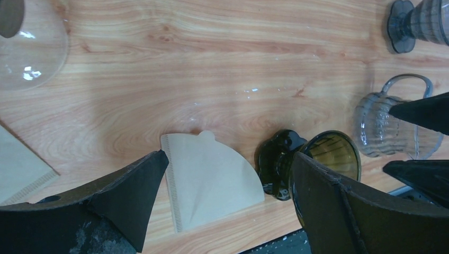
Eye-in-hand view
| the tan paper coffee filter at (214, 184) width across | 102 mm |
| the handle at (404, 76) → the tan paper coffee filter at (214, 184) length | 346 mm |
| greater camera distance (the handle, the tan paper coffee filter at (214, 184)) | The handle |
